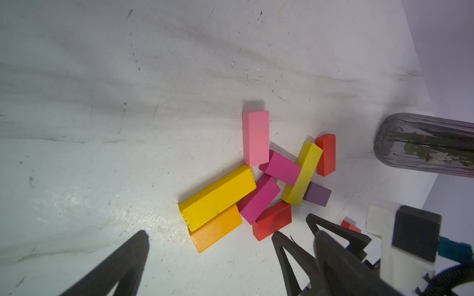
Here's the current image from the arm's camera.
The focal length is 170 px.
(1) How long is the yellow block located at (x=221, y=194) in reality? I need it in mm.
Solution: 87
(2) How long is the magenta block located at (x=252, y=205) in reality? I need it in mm.
Solution: 59
(3) How long is the shorter orange block located at (x=227, y=220) in reality? I need it in mm.
Solution: 58
(4) How broad is the yellow block located at (x=221, y=194)? I need it in mm.
Solution: 32
(5) please estimate depth for the purple block located at (x=316, y=195)
I need it in mm.
Solution: 265
